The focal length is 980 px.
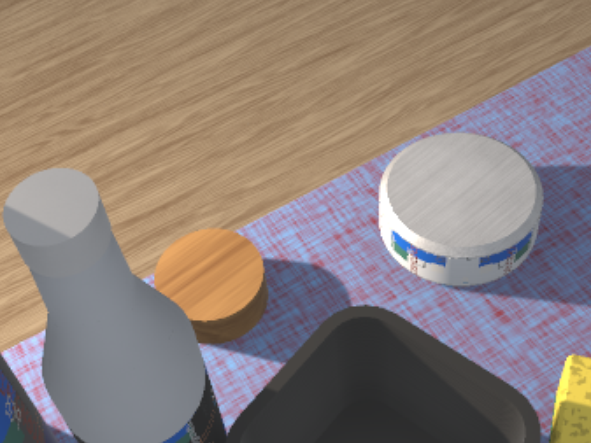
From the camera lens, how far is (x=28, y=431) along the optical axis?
432 mm

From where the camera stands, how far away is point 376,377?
0.47 metres

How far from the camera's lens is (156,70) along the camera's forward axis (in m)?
1.65

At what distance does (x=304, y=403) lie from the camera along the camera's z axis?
445mm

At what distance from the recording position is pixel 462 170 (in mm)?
538
